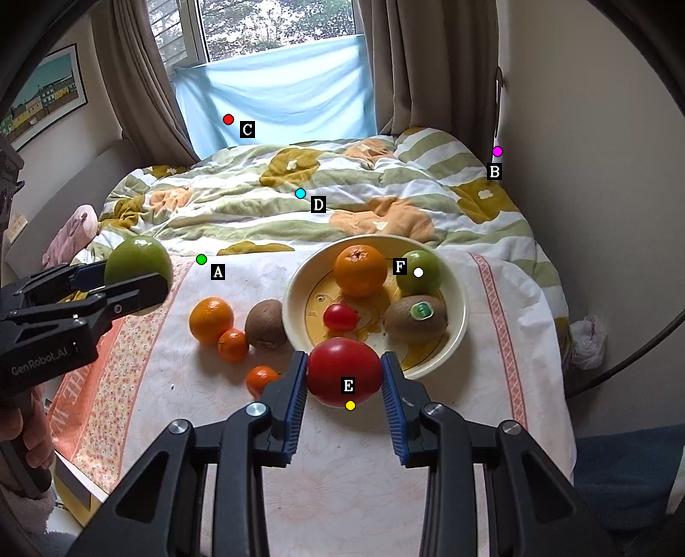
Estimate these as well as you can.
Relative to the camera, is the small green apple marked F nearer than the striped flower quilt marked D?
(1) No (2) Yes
(2) Yes

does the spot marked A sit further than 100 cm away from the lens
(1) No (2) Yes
(1) No

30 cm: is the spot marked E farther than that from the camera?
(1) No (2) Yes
(1) No

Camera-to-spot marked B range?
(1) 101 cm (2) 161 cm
(1) 101 cm

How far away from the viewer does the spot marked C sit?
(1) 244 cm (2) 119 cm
(2) 119 cm

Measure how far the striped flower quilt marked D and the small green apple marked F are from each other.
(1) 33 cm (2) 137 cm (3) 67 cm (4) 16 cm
(3) 67 cm

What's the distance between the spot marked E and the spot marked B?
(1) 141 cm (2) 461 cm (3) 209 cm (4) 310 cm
(1) 141 cm

